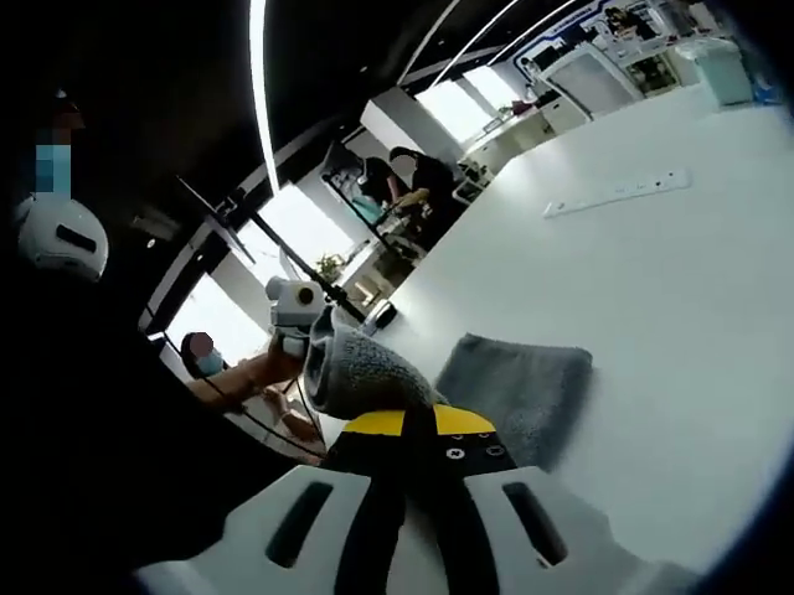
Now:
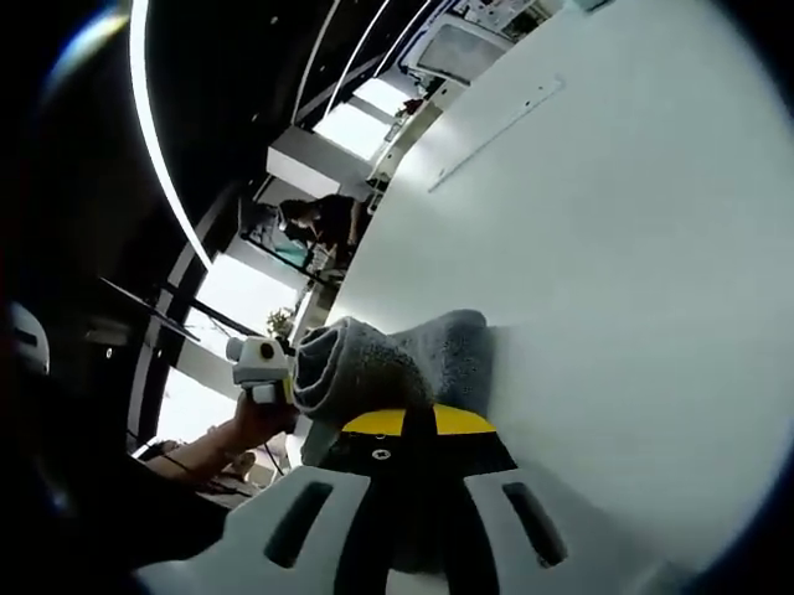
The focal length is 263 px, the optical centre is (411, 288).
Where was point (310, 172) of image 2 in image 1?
[402, 136]
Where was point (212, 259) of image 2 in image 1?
[281, 186]
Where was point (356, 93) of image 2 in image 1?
[466, 75]
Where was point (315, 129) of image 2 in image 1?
[418, 97]
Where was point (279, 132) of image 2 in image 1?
[383, 89]
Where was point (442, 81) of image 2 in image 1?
[557, 95]
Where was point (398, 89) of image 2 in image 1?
[508, 85]
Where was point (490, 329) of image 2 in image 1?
[584, 364]
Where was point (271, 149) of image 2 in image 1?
[370, 102]
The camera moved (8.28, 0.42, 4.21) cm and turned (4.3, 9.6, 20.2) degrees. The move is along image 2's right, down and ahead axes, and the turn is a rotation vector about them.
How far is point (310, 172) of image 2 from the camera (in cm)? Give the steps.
In image 1: (402, 136)
Lens distortion: too large to triangulate
Depth ≈ 379.8 cm
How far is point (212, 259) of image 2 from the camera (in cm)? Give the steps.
In image 1: (281, 186)
Lens distortion: too large to triangulate
Depth ≈ 360.9 cm
